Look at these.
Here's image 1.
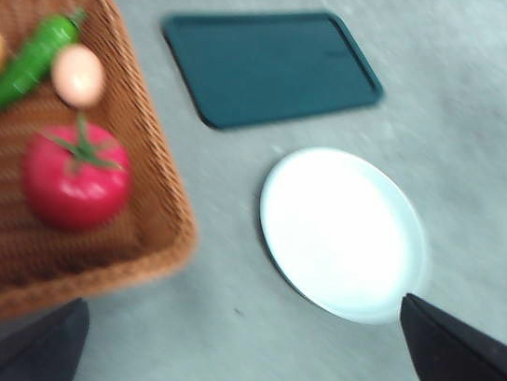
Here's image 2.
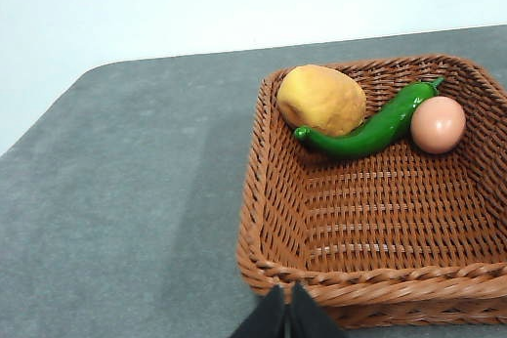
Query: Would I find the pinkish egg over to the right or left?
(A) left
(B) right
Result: B
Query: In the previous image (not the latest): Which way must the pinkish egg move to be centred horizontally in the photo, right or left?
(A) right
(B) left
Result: A
